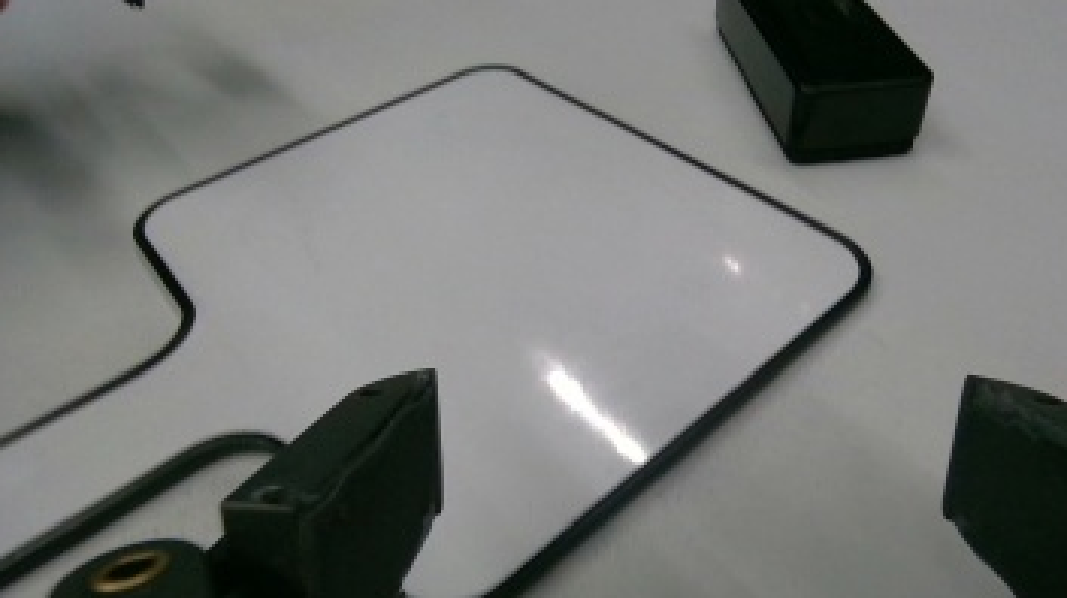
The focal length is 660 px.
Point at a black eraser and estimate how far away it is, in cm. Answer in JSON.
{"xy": [835, 77], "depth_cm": 22.2}
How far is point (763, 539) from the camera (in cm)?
14.4
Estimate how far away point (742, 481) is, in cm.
15.3
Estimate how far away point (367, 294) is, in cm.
19.8
